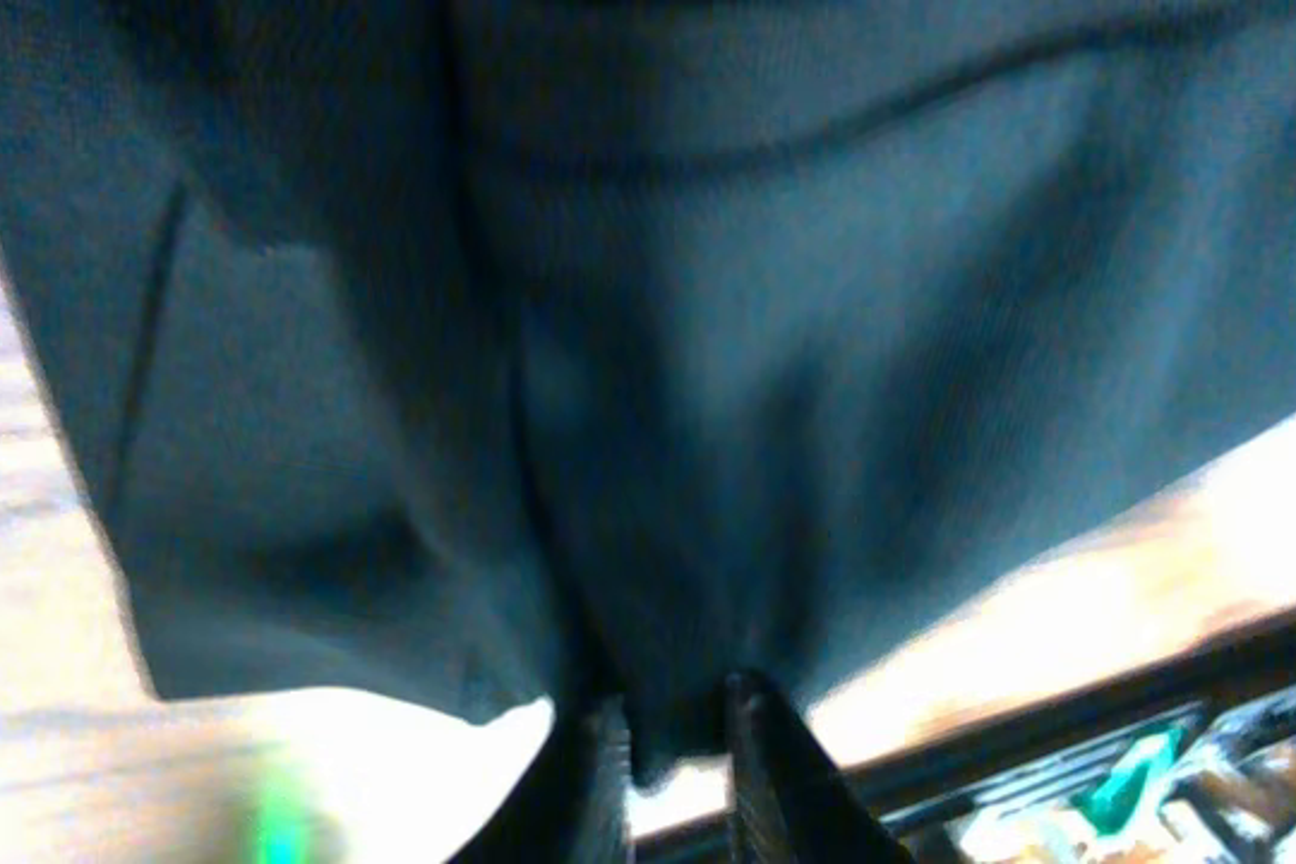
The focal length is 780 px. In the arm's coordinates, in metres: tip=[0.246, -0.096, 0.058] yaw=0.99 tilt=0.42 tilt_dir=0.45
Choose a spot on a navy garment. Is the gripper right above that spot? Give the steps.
Navy garment: pixel (618, 332)
Where the gripper would land: (552, 419)
Offset right in the image ≈ 0.013 m
Offset up in the image ≈ 0.015 m
Image right, in the arm's axes = (cos(yaw), sin(yaw)) = (cos(0.99), sin(0.99)) = (0.549, 0.836)
Image up, in the arm's axes = (-sin(yaw), cos(yaw)) = (-0.836, 0.549)
Move = offset right · image right + offset up · image up = 0.013 · (0.549, 0.836) + 0.015 · (-0.836, 0.549) = (-0.005, 0.019) m
Target = tip + move = (0.246, -0.096) + (-0.005, 0.019) = (0.241, -0.077) m
Length of the move = √((-0.005)² + 0.019²) = 0.01965 m
Lined up (within 0.02 m)? 0.01965 < 0.02, so yes
